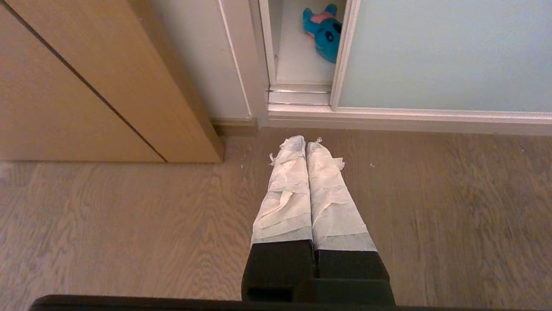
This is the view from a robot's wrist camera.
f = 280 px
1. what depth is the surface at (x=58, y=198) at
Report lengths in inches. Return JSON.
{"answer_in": 31.6}
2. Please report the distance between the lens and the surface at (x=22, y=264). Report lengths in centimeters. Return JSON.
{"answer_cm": 73.6}
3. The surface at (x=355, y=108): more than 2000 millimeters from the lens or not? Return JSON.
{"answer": false}
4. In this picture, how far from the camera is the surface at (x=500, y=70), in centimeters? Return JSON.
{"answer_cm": 60.3}
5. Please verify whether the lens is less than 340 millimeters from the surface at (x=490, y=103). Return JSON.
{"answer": false}
